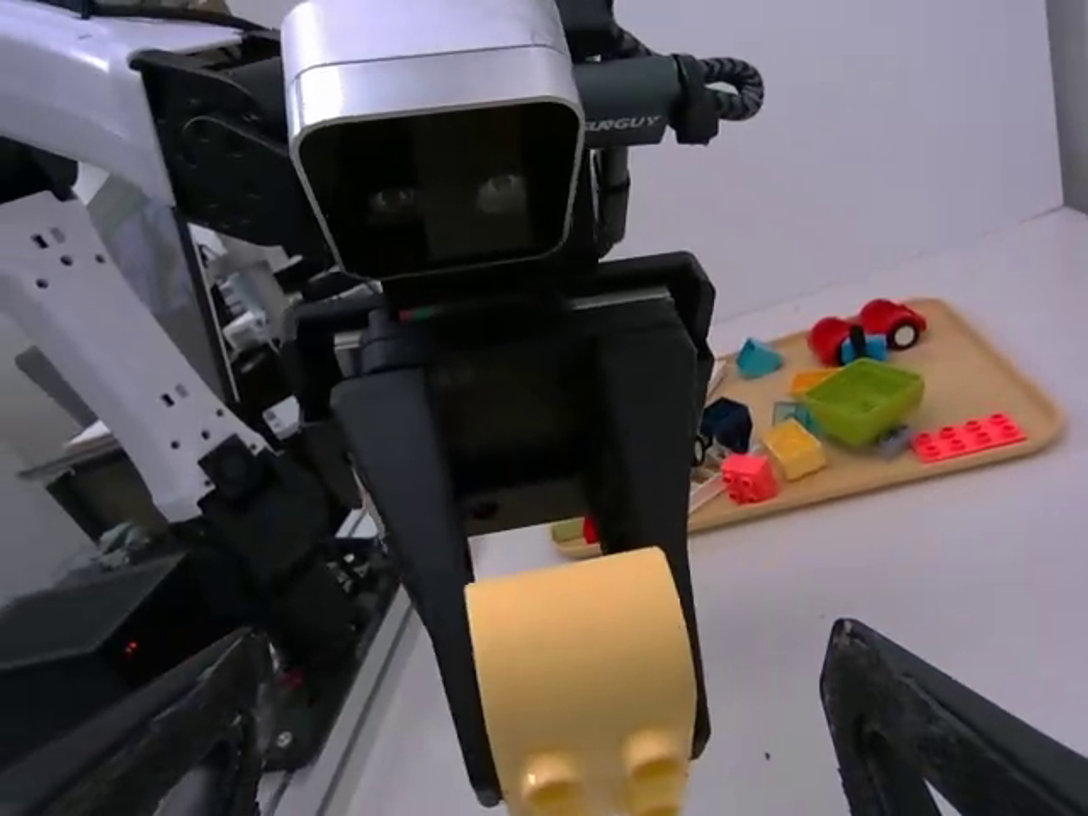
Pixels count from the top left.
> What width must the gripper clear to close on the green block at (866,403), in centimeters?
7.8cm
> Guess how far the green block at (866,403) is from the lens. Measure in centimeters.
50.9cm
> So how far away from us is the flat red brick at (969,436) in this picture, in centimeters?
45.8cm
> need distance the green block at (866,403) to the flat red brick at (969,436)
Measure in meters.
0.074m
